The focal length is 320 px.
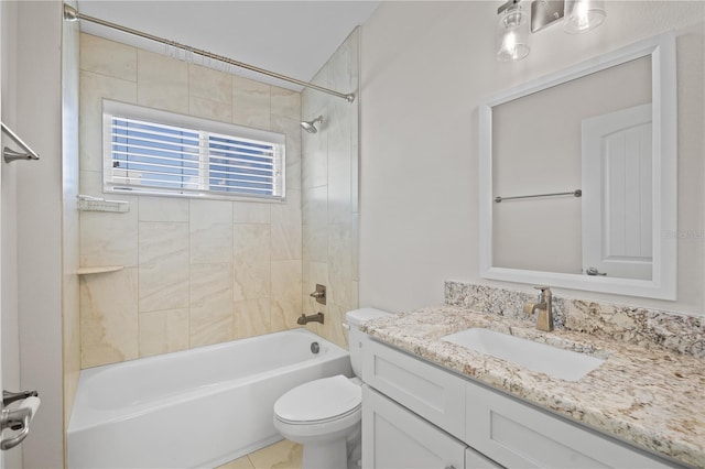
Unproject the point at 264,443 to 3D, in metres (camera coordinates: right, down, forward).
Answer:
(-0.53, 1.26, 1.95)

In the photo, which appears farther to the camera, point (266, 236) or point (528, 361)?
point (266, 236)

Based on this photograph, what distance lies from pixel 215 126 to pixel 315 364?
195cm

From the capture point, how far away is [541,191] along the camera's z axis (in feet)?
4.02

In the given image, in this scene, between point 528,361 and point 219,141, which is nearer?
point 528,361

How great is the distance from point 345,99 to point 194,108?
1.15 metres

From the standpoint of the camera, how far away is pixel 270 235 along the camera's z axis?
109 inches

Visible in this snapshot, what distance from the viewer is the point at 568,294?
1.12 m

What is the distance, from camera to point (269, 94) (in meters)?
2.76

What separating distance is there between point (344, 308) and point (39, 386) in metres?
1.59

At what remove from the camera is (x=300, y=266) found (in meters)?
2.94

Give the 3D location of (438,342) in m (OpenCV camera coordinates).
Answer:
(0.26, 0.33, 0.98)

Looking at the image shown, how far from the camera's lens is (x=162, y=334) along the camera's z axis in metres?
2.32

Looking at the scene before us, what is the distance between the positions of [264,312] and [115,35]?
2209 mm

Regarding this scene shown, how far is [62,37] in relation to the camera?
1.29 meters

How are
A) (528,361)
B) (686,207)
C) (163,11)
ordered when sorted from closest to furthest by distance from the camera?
(686,207) < (528,361) < (163,11)

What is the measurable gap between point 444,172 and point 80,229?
2249 mm

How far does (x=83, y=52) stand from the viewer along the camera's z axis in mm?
2061

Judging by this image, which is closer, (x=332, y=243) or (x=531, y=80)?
(x=531, y=80)

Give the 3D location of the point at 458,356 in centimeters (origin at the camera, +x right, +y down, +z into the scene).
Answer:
(29, 33, 87)

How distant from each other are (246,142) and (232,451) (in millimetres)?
2218

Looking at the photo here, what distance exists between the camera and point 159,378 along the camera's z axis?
7.35 feet

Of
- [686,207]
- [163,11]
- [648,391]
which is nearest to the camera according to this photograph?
[648,391]
